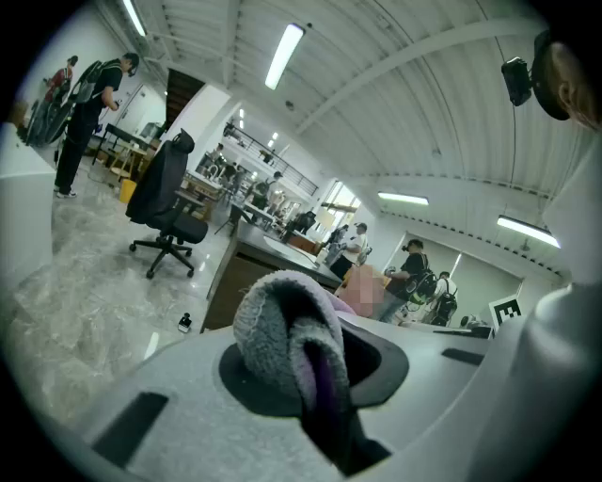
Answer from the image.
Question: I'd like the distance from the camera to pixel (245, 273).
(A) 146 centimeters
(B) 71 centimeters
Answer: (B) 71 centimeters

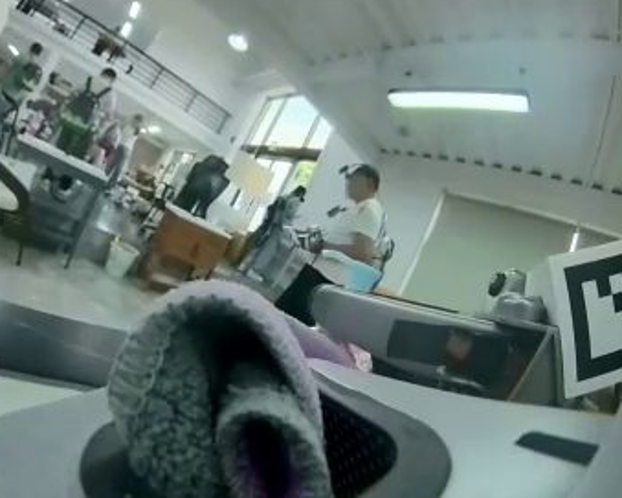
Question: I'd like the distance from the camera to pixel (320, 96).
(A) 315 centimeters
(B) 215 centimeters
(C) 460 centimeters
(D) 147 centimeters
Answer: (A) 315 centimeters

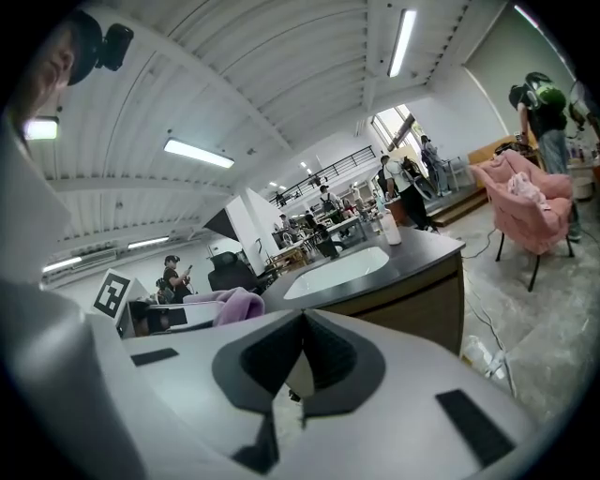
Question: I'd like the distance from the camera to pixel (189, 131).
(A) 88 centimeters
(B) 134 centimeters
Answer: (B) 134 centimeters

